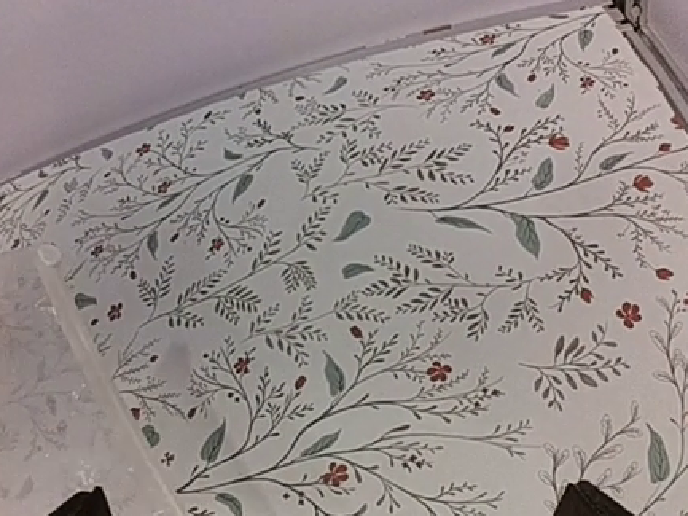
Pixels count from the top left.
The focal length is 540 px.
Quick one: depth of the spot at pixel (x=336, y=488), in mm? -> about 311 millimeters
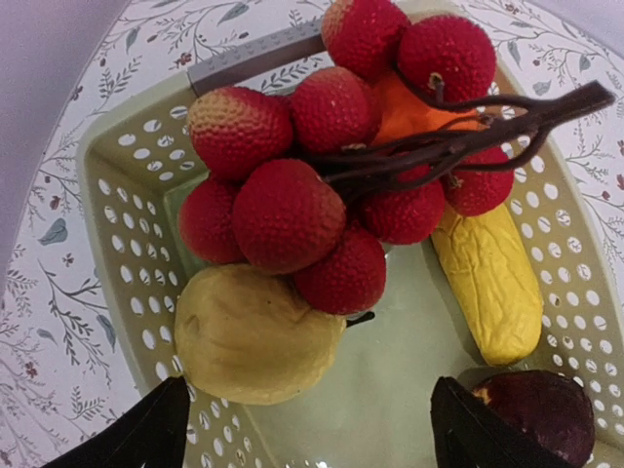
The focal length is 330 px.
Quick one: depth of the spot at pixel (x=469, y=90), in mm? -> about 100 millimeters
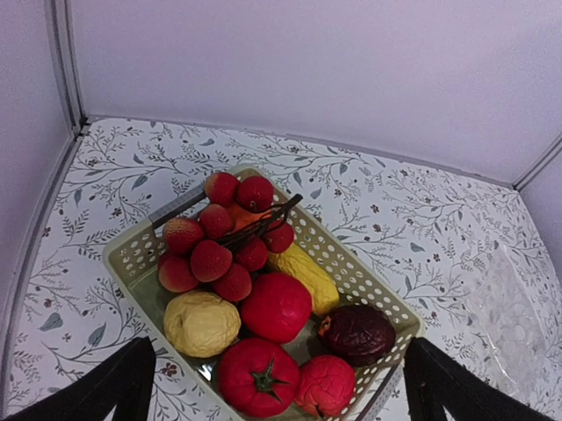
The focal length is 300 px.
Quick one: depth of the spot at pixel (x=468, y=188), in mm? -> about 625 millimeters
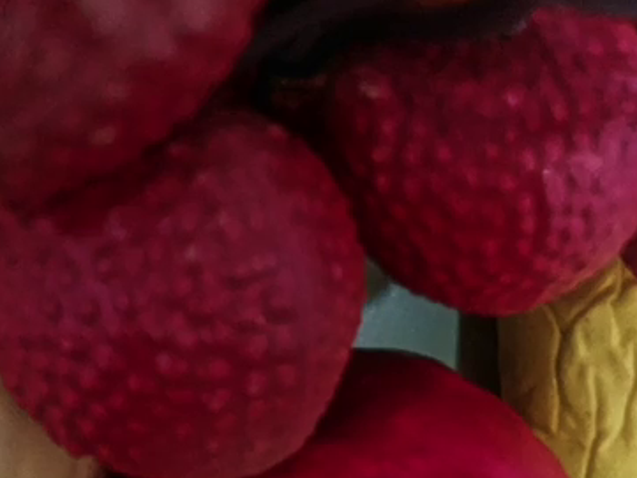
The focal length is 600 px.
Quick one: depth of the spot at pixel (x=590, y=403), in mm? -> about 93 millimeters
